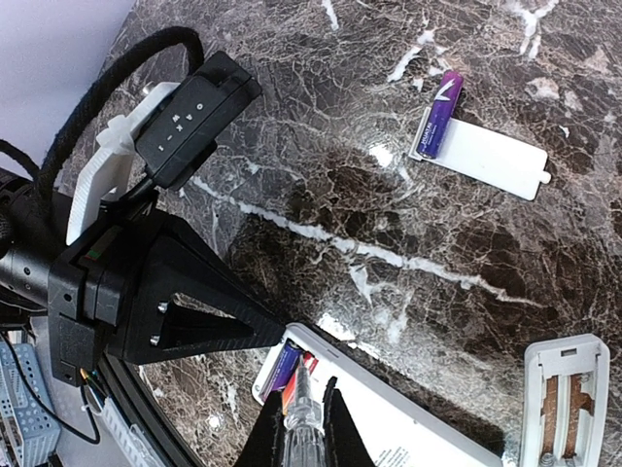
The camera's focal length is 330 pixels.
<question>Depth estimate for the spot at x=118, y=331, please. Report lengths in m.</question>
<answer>The camera is 0.133 m from the spot at x=118, y=331.</answer>
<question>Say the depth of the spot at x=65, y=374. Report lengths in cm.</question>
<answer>Its depth is about 10.6 cm.</answer>
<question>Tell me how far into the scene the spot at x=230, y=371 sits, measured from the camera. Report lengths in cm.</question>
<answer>Looks like 20.4 cm.</answer>
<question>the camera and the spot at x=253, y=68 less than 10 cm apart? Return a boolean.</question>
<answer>False</answer>
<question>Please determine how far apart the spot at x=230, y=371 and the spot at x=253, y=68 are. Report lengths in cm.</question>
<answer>About 20.5 cm.</answer>
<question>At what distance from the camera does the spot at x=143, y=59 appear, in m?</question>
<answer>0.083 m.</answer>
